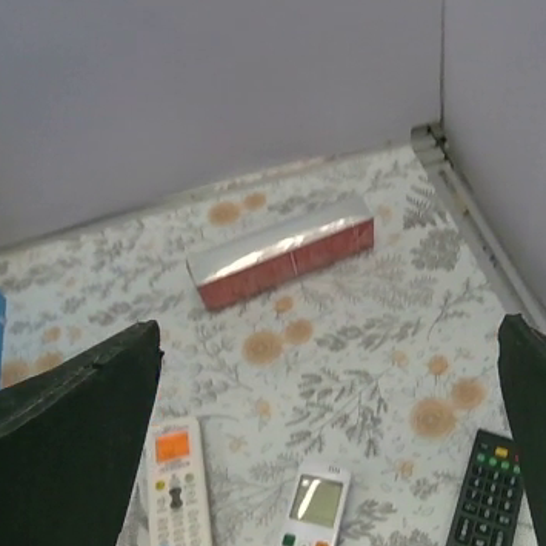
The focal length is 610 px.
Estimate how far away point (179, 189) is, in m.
0.773
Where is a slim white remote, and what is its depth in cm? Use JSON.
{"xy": [305, 536], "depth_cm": 46.9}
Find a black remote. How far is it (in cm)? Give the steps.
Position in the image: (479, 523)
Edge pixels: (451, 524), (512, 540)
Size in the image = sqrt((512 - 451)^2 + (540 - 524)^2) = 63 px
Real size: about 4.6 cm
Distance = focal length * real size / size in the image = 610 * 4.6 / 63 = 44.5 cm
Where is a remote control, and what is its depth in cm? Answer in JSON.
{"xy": [176, 496], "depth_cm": 49.9}
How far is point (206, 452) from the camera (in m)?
0.544
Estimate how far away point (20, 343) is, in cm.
64.2
